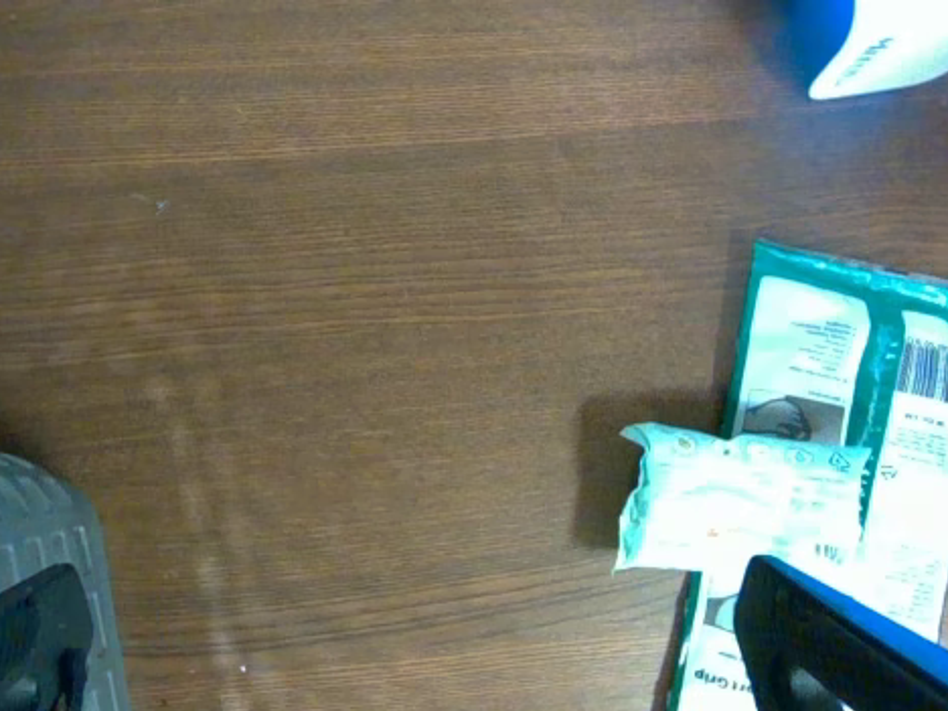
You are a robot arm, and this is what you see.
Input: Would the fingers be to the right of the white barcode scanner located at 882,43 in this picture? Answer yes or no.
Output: No.
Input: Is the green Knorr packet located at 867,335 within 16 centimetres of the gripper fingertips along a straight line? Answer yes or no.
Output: No.
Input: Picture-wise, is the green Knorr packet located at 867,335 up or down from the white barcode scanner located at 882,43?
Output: Down.
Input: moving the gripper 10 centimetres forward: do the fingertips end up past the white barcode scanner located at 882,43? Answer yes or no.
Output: No.
